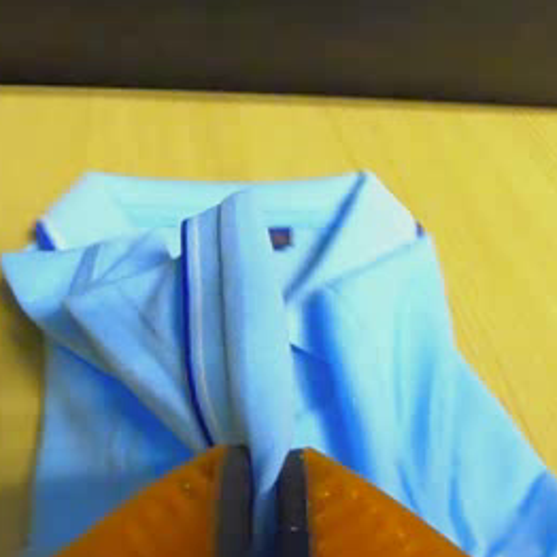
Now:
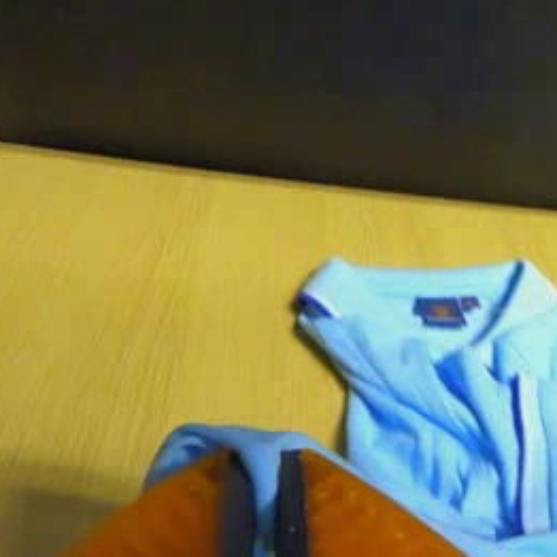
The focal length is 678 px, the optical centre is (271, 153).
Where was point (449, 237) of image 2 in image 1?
[260, 145]
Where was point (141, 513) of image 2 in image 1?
on the gripper
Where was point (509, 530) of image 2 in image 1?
out of view
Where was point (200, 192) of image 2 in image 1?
out of view
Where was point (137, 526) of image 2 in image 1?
on the gripper
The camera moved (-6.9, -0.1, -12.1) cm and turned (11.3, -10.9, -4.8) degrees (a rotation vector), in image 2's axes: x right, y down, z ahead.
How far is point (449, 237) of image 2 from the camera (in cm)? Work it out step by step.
In image 1: (260, 145)
Lens distortion: too large to triangulate
Depth by eye ≈ 45.4 cm
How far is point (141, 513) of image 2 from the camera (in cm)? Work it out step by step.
In image 1: it moves with the camera, so can't triangulate
Depth by eye ≈ 10.7 cm
